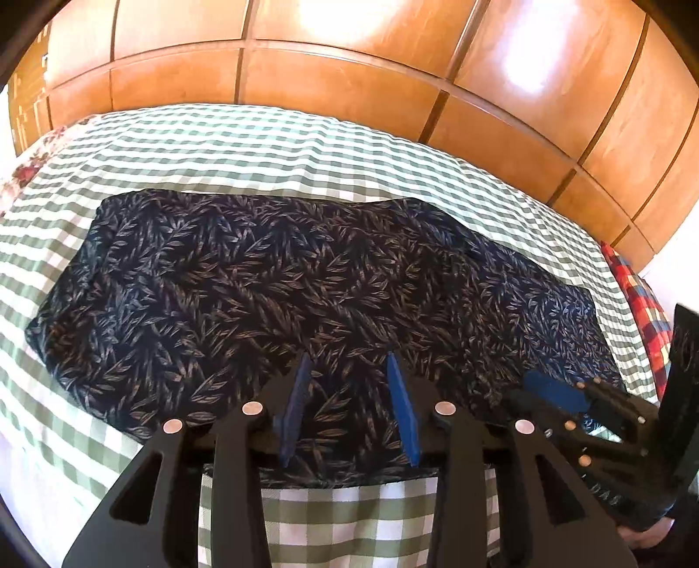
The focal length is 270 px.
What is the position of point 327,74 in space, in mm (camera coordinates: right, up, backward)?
(-44, 416, -387)

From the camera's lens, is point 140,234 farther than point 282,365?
Yes

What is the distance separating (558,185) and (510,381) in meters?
0.635

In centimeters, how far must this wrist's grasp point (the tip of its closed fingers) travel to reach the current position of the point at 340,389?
2.1

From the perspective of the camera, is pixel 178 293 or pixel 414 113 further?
pixel 414 113

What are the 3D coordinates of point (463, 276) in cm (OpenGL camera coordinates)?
(10.1, 1.5, -22.8)

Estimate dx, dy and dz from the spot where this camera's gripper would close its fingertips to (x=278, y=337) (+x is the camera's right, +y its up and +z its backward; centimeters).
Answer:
(-4.1, 1.0, -1.9)

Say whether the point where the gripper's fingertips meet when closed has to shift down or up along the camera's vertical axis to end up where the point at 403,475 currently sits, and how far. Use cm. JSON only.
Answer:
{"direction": "down", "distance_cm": 5.8}

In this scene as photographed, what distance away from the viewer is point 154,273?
0.499ft

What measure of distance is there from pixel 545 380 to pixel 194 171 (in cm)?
40.7

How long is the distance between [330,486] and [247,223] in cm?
19.1

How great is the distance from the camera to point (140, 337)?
12.5cm

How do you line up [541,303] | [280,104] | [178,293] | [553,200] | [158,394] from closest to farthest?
[158,394] < [178,293] < [541,303] < [280,104] < [553,200]

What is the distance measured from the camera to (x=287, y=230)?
0.678 ft

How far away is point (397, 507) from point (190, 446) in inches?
4.95

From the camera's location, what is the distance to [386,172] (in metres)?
0.337

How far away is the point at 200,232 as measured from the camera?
0.181 meters

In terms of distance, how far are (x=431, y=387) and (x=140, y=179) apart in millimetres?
361

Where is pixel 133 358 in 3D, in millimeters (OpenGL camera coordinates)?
(-127, -37, -117)

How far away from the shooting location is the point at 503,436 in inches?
2.63

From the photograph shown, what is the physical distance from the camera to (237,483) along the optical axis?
47 mm

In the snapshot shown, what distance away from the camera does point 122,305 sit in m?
0.134

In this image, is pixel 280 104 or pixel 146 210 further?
pixel 280 104

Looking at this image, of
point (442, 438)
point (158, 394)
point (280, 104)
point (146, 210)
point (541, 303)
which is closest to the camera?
point (442, 438)

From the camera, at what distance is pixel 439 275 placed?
0.226 meters

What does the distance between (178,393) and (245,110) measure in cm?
47.5

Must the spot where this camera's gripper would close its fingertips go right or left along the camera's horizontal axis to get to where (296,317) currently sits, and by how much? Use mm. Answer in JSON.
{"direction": "left", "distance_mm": 32}
